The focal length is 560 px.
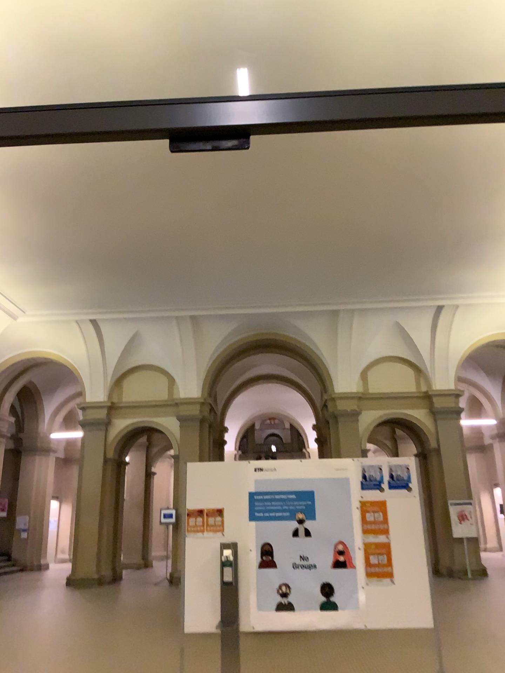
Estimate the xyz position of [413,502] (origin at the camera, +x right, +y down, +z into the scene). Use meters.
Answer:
(1.22, 1.30, 4.21)

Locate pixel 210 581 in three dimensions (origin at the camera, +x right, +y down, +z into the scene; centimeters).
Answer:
(-30, 185, 410)

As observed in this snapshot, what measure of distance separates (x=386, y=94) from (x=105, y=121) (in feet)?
2.23

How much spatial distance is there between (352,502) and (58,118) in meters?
3.63

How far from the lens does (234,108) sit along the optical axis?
1347mm

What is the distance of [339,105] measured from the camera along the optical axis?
1.33 m

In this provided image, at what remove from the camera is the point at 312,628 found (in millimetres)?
3979

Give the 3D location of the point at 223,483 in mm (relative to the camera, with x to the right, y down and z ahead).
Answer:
(-216, 1198, 4336)

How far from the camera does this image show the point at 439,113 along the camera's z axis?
4.35 ft

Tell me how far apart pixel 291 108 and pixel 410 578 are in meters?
3.74

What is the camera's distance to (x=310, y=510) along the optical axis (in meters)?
4.25

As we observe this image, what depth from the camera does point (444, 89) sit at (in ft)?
4.42

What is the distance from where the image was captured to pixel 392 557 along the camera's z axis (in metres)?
4.11

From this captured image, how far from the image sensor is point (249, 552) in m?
4.16

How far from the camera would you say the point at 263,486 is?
4.31m

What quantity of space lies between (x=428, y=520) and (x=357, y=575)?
689 mm
